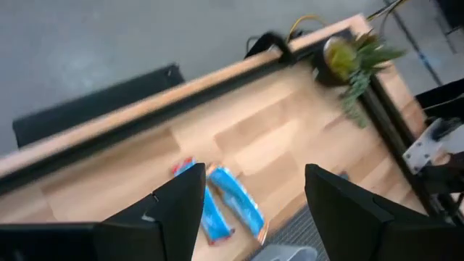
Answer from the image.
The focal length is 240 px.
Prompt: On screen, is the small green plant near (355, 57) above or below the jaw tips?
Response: Above.

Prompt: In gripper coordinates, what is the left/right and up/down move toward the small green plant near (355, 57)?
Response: Right by 21 centimetres, then up by 4 centimetres.

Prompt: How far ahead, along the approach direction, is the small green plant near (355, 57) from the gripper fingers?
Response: 35 centimetres.

